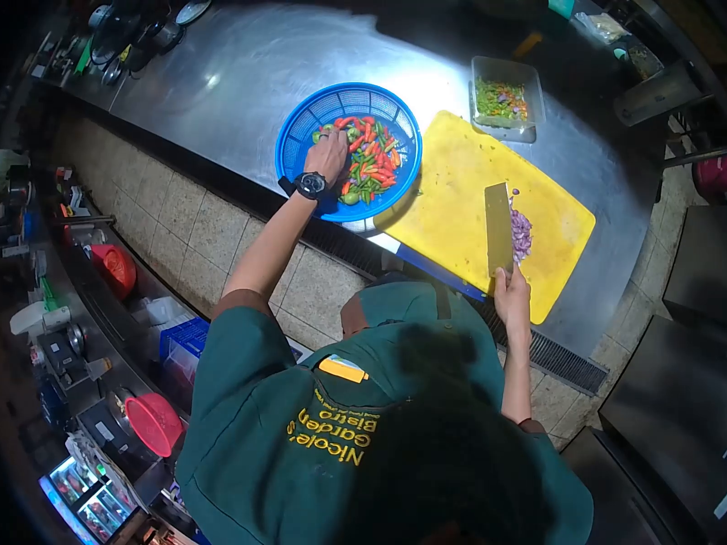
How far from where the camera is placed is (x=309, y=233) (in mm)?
1412

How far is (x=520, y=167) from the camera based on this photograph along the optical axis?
49.4 centimetres

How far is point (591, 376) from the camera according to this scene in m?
1.26

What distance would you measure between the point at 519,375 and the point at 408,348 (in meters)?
0.24

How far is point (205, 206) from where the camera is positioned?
60.20 inches

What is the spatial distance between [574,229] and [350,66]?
0.64 meters

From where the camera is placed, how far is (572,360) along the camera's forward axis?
1273 mm

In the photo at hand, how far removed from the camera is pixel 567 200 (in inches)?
18.99

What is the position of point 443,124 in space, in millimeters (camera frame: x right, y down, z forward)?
(163, -313, 511)

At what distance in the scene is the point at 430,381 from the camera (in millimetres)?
270

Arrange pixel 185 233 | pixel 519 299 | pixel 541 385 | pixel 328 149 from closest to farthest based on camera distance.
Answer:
pixel 519 299 < pixel 328 149 < pixel 541 385 < pixel 185 233

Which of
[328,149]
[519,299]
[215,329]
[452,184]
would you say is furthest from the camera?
[452,184]

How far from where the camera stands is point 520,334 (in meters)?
0.41

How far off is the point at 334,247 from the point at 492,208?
96.5 cm

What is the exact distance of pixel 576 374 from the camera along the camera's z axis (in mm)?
1287

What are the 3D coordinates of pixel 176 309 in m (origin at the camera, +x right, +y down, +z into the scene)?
(-1.186, 0.230, 1.463)

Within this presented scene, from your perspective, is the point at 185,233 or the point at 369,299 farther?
the point at 185,233

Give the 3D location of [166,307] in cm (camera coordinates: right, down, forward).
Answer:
(-122.1, 21.0, 139.2)

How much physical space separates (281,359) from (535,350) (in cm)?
149.0

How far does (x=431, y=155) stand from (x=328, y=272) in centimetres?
98.4

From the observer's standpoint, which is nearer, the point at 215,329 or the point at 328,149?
the point at 215,329

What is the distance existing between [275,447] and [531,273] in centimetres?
56.5
